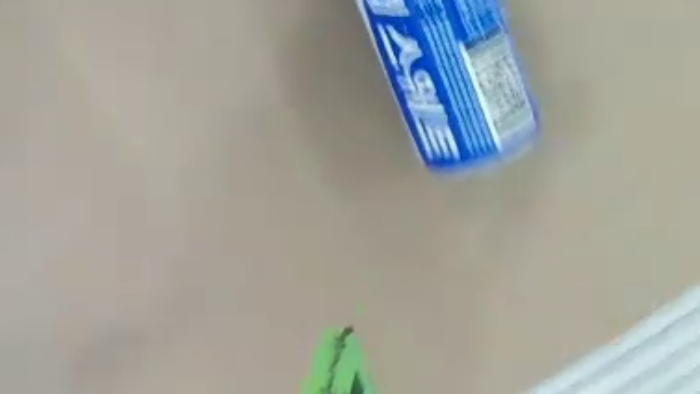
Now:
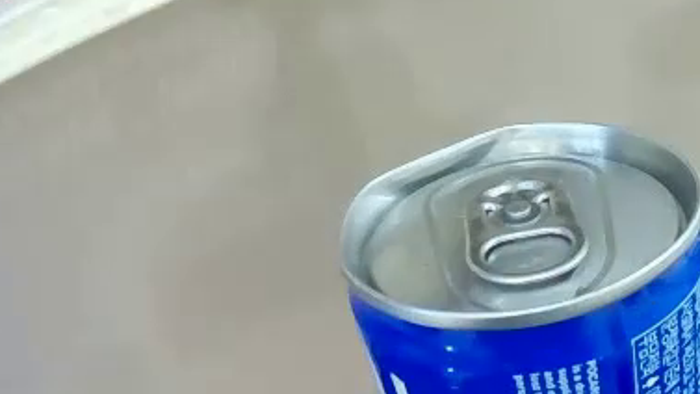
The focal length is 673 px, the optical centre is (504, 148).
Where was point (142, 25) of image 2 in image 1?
out of view
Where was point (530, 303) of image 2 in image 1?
moved
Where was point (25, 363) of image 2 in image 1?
out of view
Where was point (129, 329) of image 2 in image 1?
out of view
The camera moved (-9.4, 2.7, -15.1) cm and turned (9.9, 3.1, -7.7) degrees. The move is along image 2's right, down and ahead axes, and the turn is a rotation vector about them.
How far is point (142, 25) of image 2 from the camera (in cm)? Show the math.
In image 1: out of view, so can't triangulate
Estimated depth ≈ 35.3 cm
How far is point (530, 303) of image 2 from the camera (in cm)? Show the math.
In image 1: it moved, so can't triangulate
Estimated depth ≈ 8.1 cm
